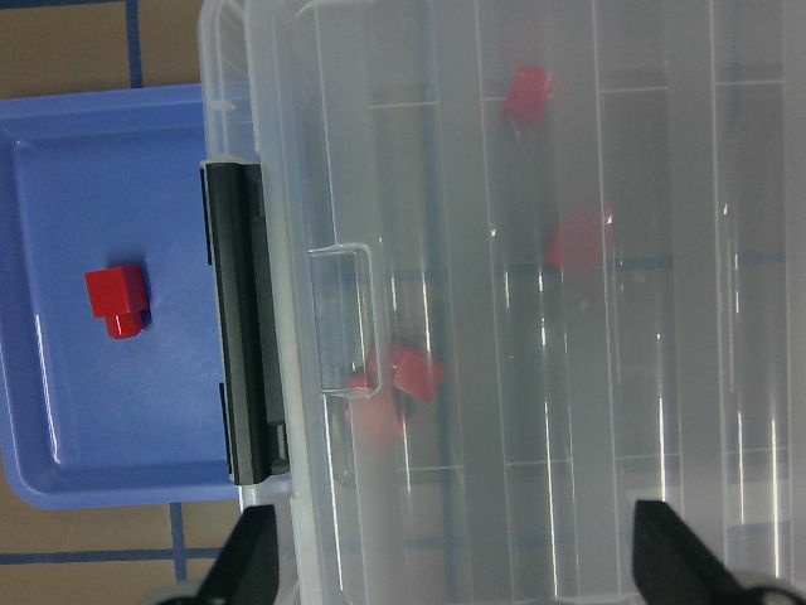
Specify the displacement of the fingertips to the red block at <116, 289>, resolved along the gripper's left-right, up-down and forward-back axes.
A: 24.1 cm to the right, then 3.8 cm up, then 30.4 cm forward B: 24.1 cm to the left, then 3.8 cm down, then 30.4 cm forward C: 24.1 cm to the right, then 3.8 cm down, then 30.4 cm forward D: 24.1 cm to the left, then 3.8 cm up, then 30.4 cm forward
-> D: 24.1 cm to the left, then 3.8 cm up, then 30.4 cm forward
